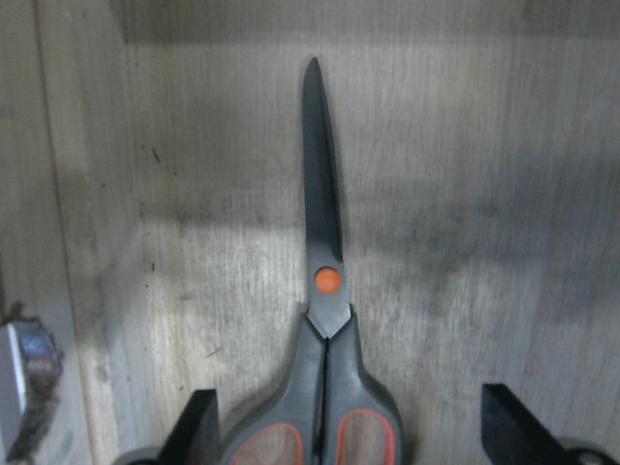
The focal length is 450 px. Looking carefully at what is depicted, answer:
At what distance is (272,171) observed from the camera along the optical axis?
16.9 cm

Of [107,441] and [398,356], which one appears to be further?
[398,356]

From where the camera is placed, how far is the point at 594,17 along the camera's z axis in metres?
0.155

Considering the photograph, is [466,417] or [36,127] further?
[466,417]

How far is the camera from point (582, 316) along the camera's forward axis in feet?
0.599

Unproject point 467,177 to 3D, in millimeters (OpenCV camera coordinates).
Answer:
(59, -21, 169)

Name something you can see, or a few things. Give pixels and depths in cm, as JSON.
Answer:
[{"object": "scissors", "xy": [325, 291], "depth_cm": 17.4}]

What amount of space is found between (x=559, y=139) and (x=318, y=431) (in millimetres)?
150

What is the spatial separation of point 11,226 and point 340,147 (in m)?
0.106

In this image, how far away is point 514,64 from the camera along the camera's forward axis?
6.26 inches

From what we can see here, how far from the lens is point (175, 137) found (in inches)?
6.55

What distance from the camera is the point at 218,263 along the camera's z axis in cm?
17.8

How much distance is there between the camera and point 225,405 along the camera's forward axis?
194mm

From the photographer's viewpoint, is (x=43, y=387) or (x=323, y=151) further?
(x=323, y=151)

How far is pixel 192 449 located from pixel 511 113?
15.1cm

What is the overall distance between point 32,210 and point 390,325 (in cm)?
13.3

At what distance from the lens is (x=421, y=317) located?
0.183m

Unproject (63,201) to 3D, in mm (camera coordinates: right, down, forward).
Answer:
(-75, -10, 136)
